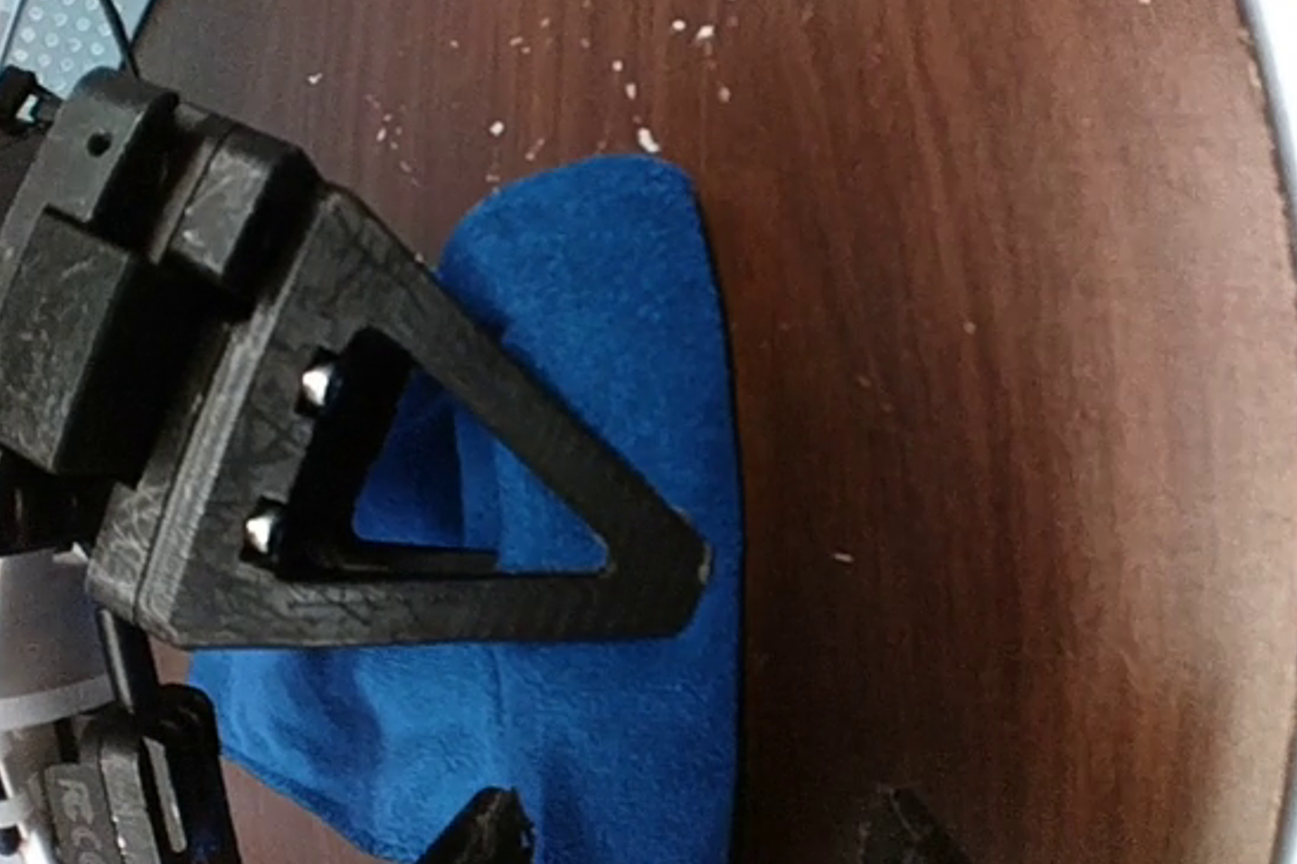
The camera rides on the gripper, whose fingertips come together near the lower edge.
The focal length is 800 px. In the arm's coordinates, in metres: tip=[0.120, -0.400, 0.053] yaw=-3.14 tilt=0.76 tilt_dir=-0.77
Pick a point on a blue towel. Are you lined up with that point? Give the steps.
Blue towel: pixel (581, 263)
Where the gripper would land if lowered vertically: (828, 744)
Offset right in the image ≈ -0.030 m
Offset up in the image ≈ 0.080 m
Image right, in the arm's axes = (cos(yaw), sin(yaw)) = (cos(-3.14), sin(-3.14)) = (-1.000, -0.002)
Image up, in the arm's axes = (-sin(yaw), cos(yaw)) = (0.002, -1.000)
Move = offset right × image right + offset up × image up = -0.030 × (-1.000, -0.002) + 0.080 × (0.002, -1.000) = (0.030, -0.080) m
Goal = tip + move = (0.120, -0.400) + (0.030, -0.080) = (0.150, -0.480) m
Length of the move = √(0.030² + (-0.080)²) = 0.085 m
Lined up (within 0.02 m)? 0.085 ≥ 0.02, so no
